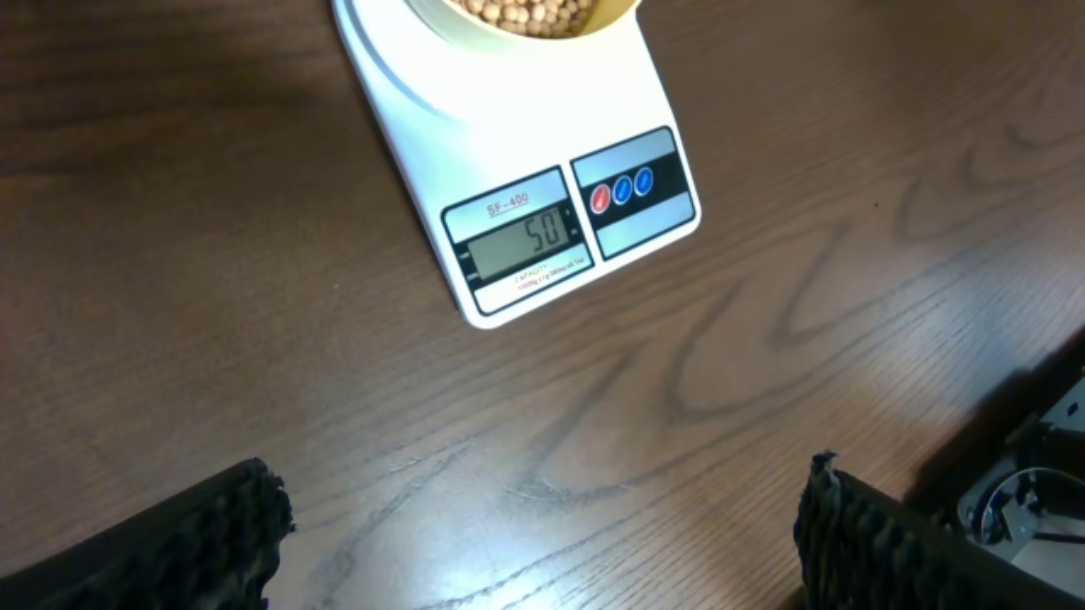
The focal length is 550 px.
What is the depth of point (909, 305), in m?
0.405
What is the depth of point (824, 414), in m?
0.367
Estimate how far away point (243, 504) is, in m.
0.087
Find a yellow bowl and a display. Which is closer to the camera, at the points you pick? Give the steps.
Yellow bowl: at (461, 27), depth ≈ 21.0 cm
Display: at (533, 236), depth ≈ 27.5 cm
Compare the depths: 21.0 < 27.5
Closer: yellow bowl
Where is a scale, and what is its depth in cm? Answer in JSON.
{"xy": [533, 136], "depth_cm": 27.1}
